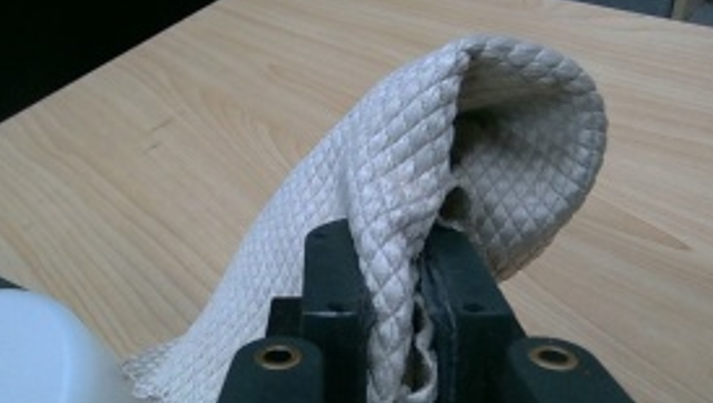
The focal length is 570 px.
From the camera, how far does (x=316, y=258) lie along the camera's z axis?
0.09 m

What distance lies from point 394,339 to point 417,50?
37.6cm

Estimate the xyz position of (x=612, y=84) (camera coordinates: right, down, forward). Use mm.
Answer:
(156, -71, 357)

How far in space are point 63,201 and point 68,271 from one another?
7.2 cm

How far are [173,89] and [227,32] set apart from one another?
9.0 cm

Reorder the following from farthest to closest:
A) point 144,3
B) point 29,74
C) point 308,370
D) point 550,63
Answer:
point 144,3
point 29,74
point 550,63
point 308,370

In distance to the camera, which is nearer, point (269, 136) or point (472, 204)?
point (472, 204)

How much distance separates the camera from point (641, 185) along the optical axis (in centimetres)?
29.2

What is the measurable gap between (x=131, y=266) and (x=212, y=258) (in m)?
0.05

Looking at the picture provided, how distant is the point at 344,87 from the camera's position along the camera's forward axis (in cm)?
41.2

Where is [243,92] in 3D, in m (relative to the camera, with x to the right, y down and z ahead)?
(-0.087, -0.083, 0.435)

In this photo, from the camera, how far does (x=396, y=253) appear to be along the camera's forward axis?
87 mm

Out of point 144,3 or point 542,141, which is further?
point 144,3

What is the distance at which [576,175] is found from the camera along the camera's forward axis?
0.347ft

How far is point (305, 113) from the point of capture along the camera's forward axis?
1.306 feet

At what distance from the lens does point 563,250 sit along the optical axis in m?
0.27

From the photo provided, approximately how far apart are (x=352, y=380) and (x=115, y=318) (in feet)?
0.83

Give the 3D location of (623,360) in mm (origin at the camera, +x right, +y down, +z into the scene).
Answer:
(106, 64, 227)

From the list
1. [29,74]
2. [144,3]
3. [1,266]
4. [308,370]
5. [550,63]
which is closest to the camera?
[308,370]

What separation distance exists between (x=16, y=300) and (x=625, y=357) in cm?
21.7

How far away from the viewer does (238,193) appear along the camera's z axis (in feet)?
1.14

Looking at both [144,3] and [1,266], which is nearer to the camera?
[1,266]

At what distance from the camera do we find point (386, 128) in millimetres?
95
